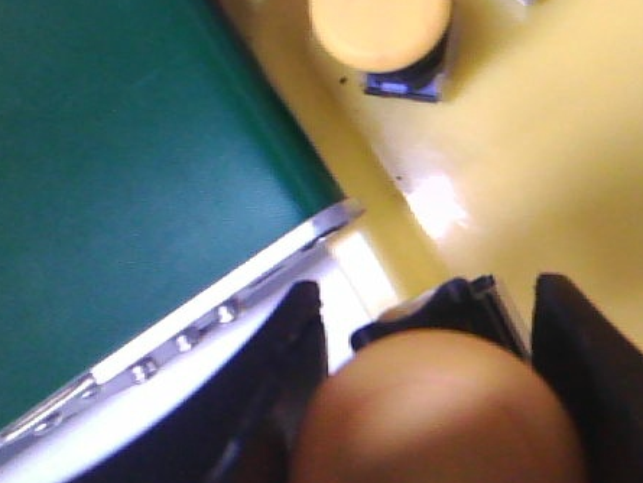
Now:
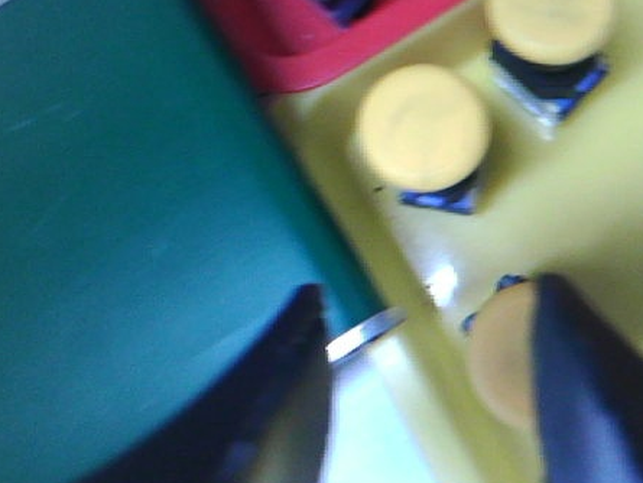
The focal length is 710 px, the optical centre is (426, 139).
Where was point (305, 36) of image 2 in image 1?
out of view
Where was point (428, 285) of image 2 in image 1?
[396, 179]
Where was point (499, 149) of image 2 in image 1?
[468, 30]
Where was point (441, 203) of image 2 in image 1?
[406, 90]
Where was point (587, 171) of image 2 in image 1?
[566, 56]
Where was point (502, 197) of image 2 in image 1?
[476, 86]
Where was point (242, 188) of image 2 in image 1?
[186, 75]
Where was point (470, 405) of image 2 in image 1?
hidden
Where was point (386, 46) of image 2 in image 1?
out of view
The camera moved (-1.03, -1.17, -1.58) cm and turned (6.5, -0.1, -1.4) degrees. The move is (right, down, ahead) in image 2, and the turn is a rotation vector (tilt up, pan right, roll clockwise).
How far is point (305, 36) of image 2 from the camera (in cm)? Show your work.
Same point in image 1: out of view, so can't triangulate
Depth ≈ 29.5 cm
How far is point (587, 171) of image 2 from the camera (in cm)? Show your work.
Same point in image 1: (566, 56)
Lens distortion: small
Without the rotation = (566, 56) rotated by (-6.5, 0.1, 1.4) degrees = (567, 140)
Disparity in y = 140 - 171 = -31 px
Pixels from centre = 140 - 139 = 1 px
Depth = (focal length * move down - pixels from centre * move ahead) / disparity = (710 * (-1.17) - 1 * (-1.58)) / (-31) = (-830.7 - (-1.58)) / (-31) = -829.12 / (-31) = 26.7 cm
